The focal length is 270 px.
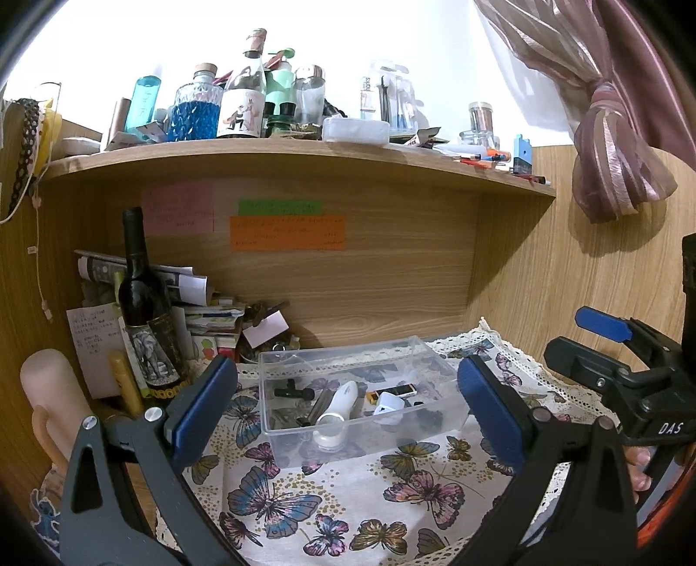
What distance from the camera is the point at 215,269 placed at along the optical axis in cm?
43.3

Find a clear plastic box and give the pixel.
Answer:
(278, 370)

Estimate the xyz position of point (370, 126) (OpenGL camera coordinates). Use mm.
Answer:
(21, 143, -217)

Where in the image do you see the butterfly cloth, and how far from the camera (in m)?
[348,492], 0.221 m

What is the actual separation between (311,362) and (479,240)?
0.451 meters

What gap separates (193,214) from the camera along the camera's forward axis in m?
0.396

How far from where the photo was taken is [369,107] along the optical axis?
15.58 inches

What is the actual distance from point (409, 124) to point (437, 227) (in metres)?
0.222

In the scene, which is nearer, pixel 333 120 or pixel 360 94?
pixel 333 120

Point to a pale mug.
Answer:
[51,401]

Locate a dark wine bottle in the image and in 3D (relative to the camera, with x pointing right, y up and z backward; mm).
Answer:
[145, 314], at (-234, -38, -244)

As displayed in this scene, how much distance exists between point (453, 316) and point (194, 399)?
0.629 m

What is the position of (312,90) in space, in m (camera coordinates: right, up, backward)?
(-0.050, 0.268, -0.304)

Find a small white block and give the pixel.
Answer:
(389, 409)

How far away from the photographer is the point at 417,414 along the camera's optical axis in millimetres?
273

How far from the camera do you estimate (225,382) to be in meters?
0.094

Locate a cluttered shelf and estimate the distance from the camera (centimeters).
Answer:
(304, 150), 22.9 centimeters

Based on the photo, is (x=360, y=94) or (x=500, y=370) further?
(x=500, y=370)

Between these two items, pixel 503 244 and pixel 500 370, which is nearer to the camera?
pixel 500 370

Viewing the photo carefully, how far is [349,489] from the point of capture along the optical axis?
22.6cm

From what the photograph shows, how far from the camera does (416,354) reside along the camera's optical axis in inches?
16.81

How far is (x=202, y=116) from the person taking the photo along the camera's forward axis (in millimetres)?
216

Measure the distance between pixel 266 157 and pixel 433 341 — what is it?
0.470 meters
